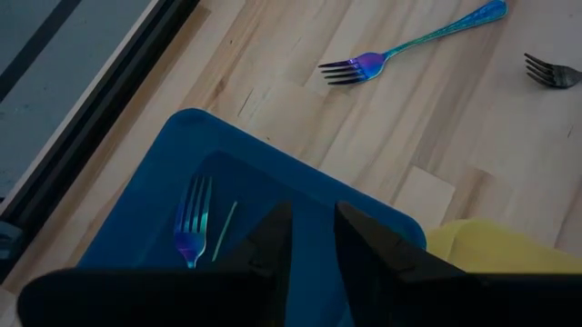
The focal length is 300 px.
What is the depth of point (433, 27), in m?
0.28
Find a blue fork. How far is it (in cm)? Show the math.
Position in the image: (191, 222)
Endpoints: (176, 219), (207, 222)
Size in pixels = sqrt((207 - 176)**2 + (222 - 219)**2) = 31 px
Real size ~ 2.5 cm
Distance from the camera = focal length * real size / size in pixels = 300 * 2.5 / 31 = 24.2 cm
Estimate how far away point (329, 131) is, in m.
0.26
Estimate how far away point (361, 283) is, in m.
0.08
